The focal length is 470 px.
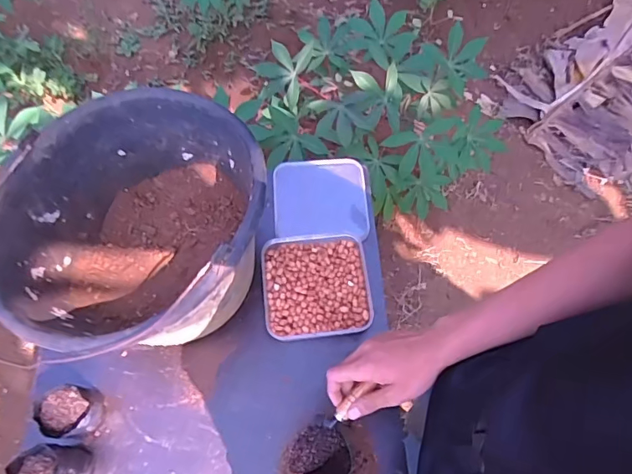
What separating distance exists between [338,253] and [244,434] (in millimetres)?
283

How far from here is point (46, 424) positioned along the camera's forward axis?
0.58m

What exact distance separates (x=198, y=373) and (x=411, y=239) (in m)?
1.04

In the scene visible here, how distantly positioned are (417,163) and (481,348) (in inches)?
32.87

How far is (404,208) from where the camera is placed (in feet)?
4.62

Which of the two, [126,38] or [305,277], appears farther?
[126,38]

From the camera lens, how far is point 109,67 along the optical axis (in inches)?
66.62

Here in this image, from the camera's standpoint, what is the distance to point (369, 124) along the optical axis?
1.16 meters

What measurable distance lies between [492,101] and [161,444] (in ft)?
5.69

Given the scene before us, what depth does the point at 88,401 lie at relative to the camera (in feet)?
1.94

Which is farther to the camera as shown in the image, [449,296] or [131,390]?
[449,296]

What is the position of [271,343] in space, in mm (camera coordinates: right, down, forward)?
(-63, 152, 666)

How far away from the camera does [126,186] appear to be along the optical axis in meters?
0.69

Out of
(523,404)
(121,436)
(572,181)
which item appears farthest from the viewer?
(572,181)

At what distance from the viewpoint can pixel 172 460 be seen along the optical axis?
2.018 feet

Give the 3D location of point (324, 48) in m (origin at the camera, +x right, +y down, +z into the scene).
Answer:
(0.024, -0.531, 1.319)

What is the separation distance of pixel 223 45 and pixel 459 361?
5.099 ft

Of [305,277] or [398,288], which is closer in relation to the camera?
[305,277]

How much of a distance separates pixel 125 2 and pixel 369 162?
1.30 m

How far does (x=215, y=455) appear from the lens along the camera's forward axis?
2.027 ft

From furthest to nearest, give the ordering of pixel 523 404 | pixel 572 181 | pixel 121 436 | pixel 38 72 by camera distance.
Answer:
pixel 572 181, pixel 38 72, pixel 121 436, pixel 523 404

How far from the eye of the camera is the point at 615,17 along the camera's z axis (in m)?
2.06

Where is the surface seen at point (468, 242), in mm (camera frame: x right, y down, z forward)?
(516, 19, 1571)
